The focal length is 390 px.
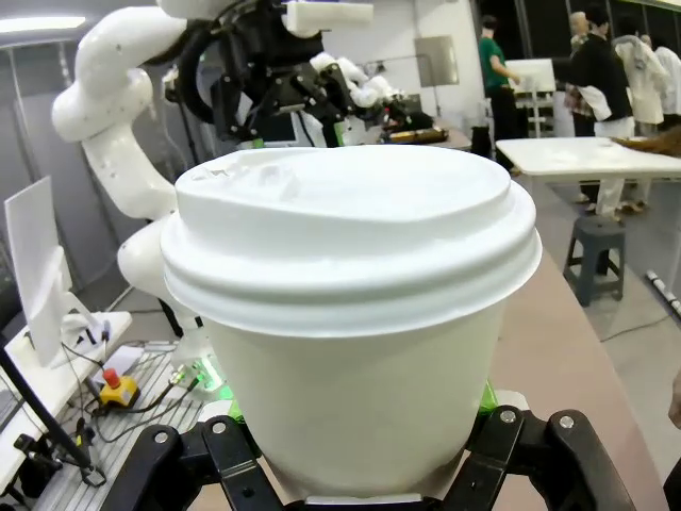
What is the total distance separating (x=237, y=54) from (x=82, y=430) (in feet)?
2.88

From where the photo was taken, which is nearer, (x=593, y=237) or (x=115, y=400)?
(x=115, y=400)

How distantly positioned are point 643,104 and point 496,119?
174.8 centimetres

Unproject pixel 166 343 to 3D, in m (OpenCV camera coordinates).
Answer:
(-0.514, 0.234, 1.048)

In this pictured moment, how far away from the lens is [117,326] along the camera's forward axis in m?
0.96

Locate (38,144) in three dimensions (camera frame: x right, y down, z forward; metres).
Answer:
(-2.716, -1.074, 2.597)

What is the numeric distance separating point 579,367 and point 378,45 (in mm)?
6028

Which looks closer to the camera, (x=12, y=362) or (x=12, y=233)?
(x=12, y=362)

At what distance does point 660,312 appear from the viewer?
1.69 metres

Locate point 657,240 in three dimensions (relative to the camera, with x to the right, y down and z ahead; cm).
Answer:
(247.9, -18.6, 230.8)

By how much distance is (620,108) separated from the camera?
207.5 cm

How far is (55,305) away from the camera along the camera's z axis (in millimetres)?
768

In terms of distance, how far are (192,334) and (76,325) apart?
51.9 centimetres

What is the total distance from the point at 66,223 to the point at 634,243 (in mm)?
4909

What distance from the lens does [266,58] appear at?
31.5 cm

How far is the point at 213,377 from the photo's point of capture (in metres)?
0.81

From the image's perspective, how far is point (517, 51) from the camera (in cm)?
497.9

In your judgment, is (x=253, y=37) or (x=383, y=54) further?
(x=383, y=54)

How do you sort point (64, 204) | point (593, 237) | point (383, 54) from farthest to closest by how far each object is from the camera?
point (383, 54), point (64, 204), point (593, 237)

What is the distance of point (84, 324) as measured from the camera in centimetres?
97.2

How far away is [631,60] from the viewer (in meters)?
2.06

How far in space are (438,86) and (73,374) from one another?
600.6cm

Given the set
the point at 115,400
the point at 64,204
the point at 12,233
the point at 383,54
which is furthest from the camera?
the point at 383,54
